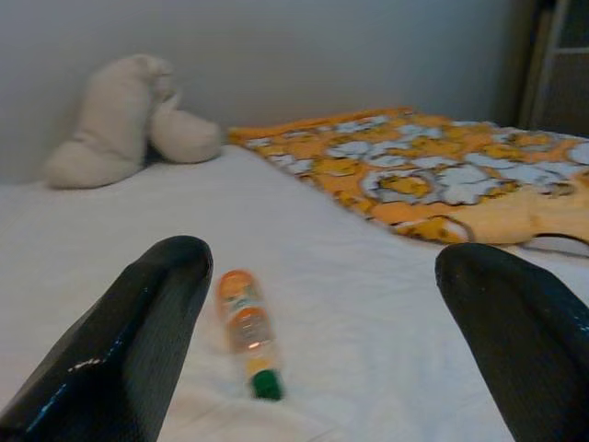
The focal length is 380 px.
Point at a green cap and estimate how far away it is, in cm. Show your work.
Pixel: (267, 385)
Endpoints: (251, 385), (280, 385)
Size in pixels = 280 − 251 = 29 px
True size ≈ 2.9 cm
Distance = focal length × true size / size in pixels = 380 × 2.9 / 29 = 38.0 cm
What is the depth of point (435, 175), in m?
0.842
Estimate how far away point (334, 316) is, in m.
0.477
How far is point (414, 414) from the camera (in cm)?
35.0
